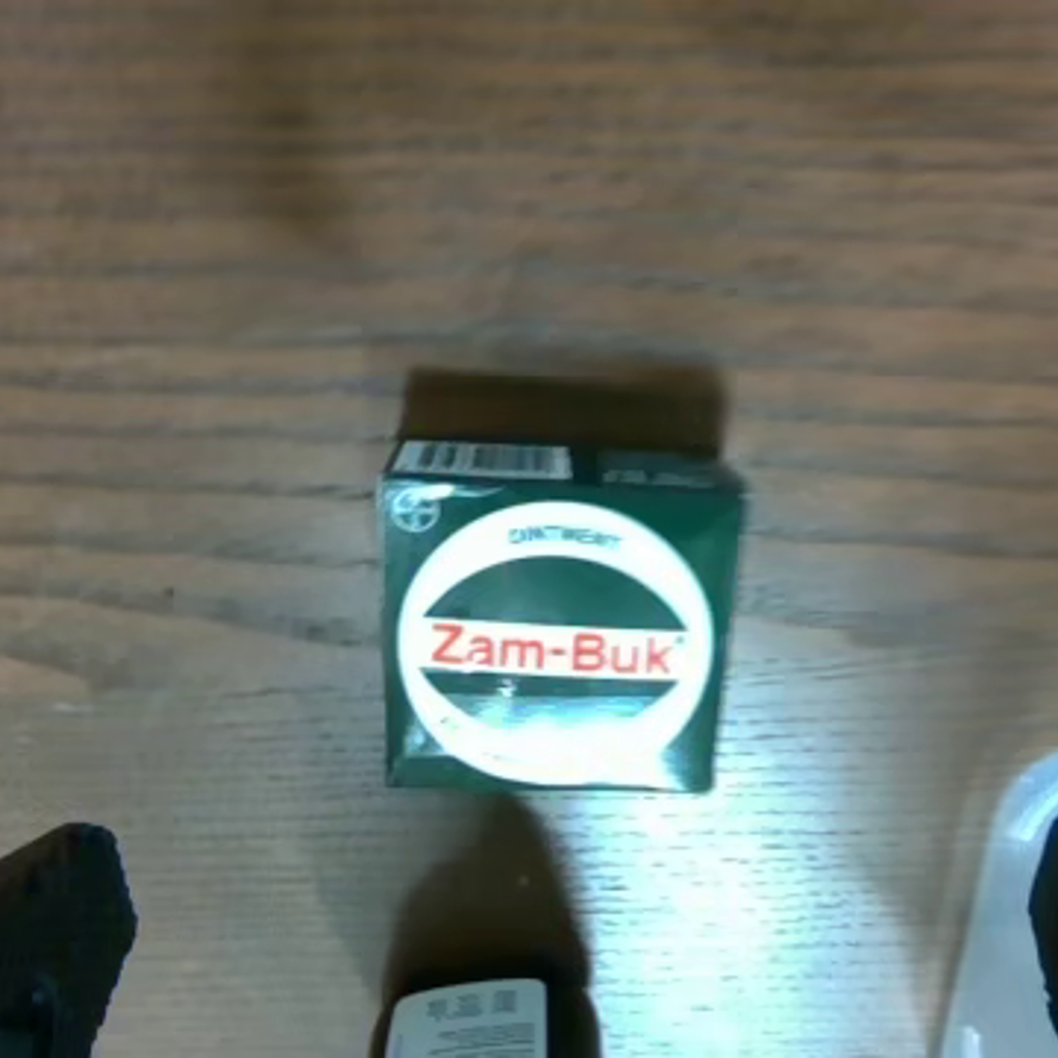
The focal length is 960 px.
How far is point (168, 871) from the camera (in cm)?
21.8
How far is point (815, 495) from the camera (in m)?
0.188
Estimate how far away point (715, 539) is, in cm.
16.4
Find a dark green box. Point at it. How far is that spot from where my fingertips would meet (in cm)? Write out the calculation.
Where the fingertips would meet: pixel (548, 868), depth ≈ 9.5 cm
Dark green box: pixel (559, 545), depth ≈ 16.3 cm
Ahead = object depth - fingertip depth = 16.3 - 9.5 = 6.8 cm
Right of the fingertips ≈ 0.1 cm
Down from the fingertips ≈ -3.1 cm
Straight-line distance = √(ahead² + right² + down²) = √(6.8² + 0.1² + (-3.1)²) = 7.5 cm
